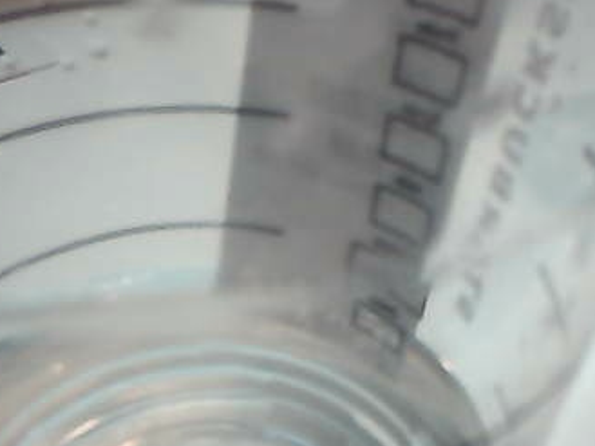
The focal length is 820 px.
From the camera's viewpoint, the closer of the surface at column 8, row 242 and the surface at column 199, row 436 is the surface at column 199, row 436.
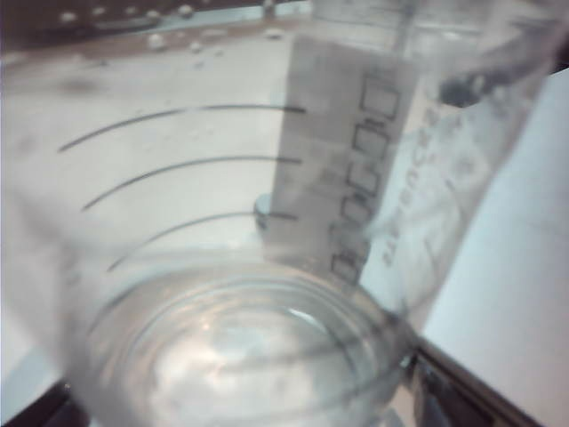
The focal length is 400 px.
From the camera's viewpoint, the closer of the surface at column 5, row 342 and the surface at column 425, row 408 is the surface at column 425, row 408.
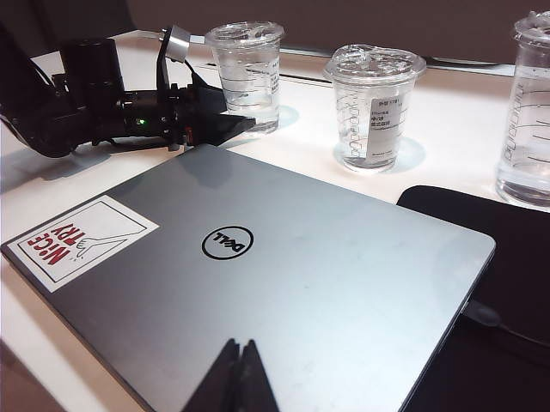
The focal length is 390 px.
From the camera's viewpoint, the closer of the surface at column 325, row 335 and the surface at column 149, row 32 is the surface at column 325, row 335.
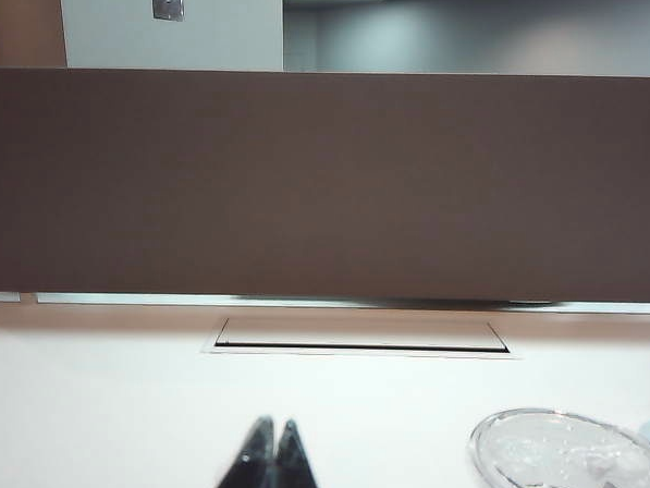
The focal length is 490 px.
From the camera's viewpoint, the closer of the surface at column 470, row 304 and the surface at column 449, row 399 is the surface at column 449, row 399.
